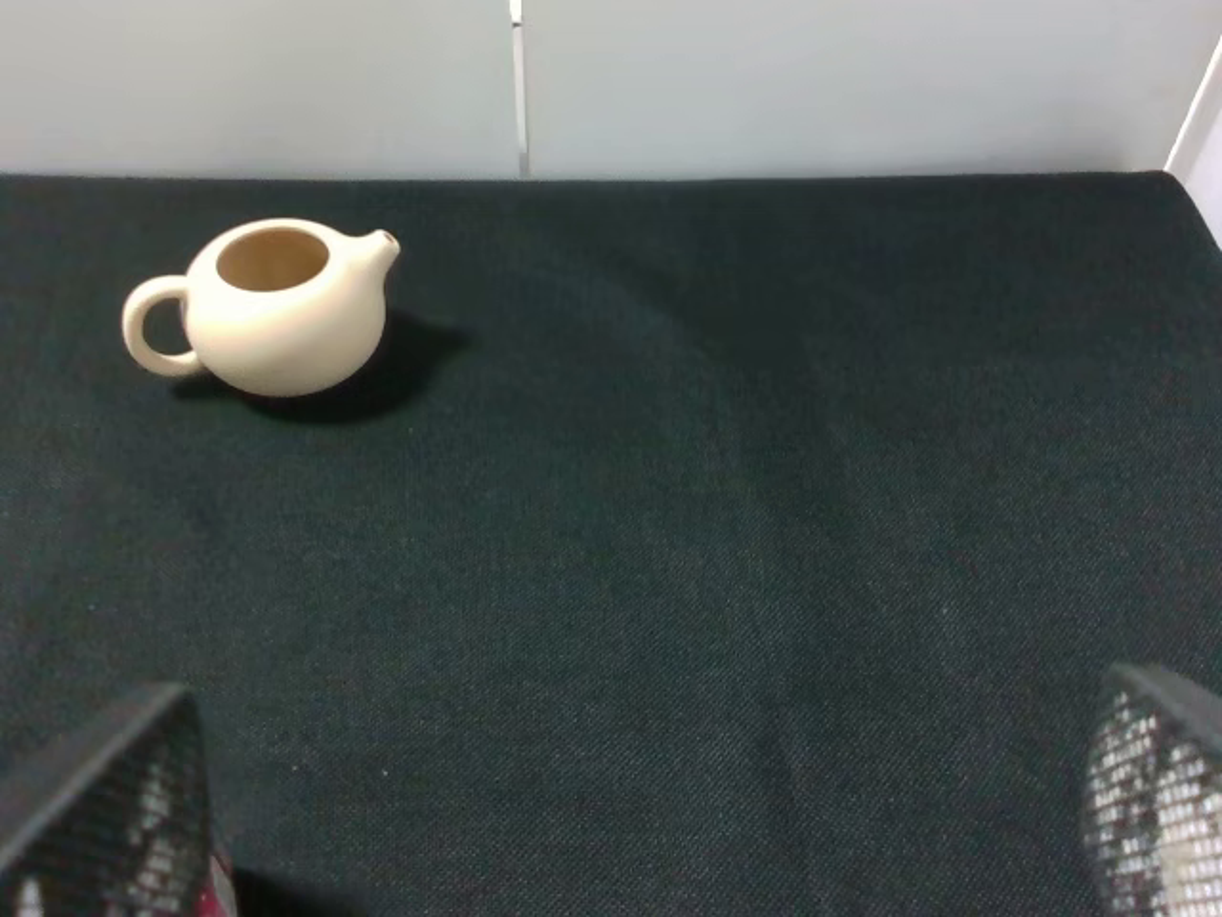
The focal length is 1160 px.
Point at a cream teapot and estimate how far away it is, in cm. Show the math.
Location: (275, 304)
Endpoints: (246, 392), (269, 219)
Apparent size = sqrt((269 - 246)**2 + (392 - 219)**2) = 175 px
True size ~ 7.9 cm
Distance = focal length * true size / apparent size = 1160 * 7.9 / 175 = 52.4 cm
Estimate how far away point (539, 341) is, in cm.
56.7
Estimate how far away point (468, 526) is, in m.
0.485
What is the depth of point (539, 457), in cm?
51.3
